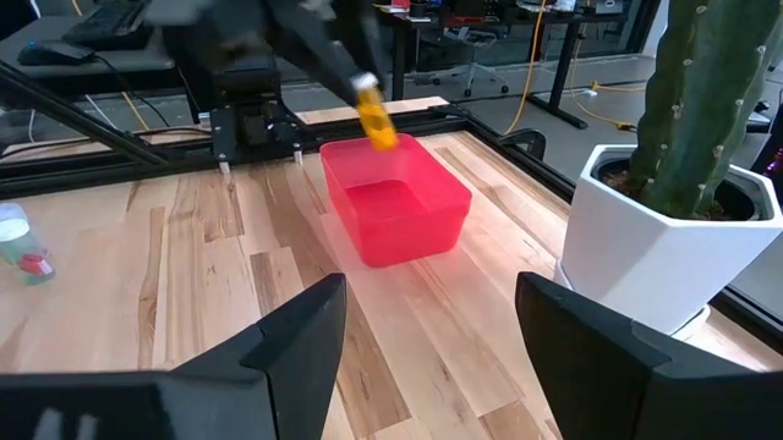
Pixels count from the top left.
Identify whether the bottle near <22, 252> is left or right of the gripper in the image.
left
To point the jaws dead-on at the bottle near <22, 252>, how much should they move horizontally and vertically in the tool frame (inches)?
left: 14.2 in, then down: 3.9 in
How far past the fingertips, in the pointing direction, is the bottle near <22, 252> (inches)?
9.2 in
